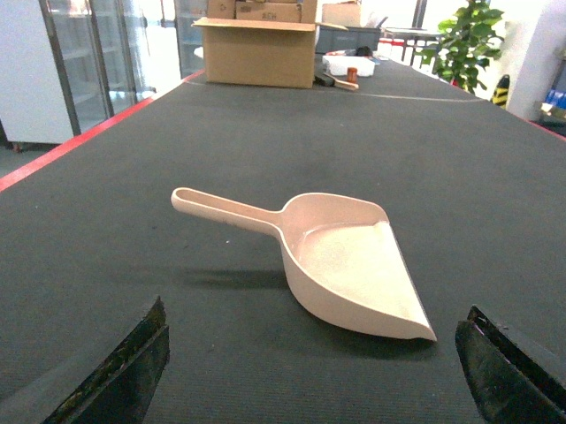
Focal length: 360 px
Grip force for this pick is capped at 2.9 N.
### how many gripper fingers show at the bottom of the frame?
Two

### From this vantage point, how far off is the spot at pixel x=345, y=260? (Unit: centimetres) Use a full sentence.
The spot at pixel x=345, y=260 has a depth from the camera of 45.5cm.

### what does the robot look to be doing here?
It seems to be lining up to pick up the beige scoop from the dark surface.

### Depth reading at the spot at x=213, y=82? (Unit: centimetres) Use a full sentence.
The distance from the camera to the spot at x=213, y=82 is 155.5cm.

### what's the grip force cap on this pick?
The grip force cap is 2.9 N.

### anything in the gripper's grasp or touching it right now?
Nothing, it's empty

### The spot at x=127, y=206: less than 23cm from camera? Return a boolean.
False

